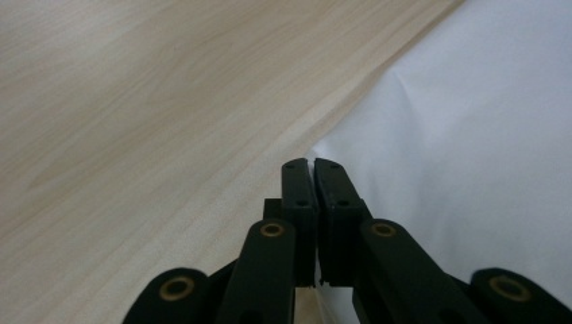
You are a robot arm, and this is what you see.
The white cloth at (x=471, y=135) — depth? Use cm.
17.0 centimeters
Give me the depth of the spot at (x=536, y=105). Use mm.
177 millimeters
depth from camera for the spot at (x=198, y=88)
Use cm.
17.4 centimeters
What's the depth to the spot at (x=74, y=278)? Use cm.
14.2 centimeters
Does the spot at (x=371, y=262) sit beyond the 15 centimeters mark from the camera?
no
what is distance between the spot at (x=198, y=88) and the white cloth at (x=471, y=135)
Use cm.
16.3 centimeters
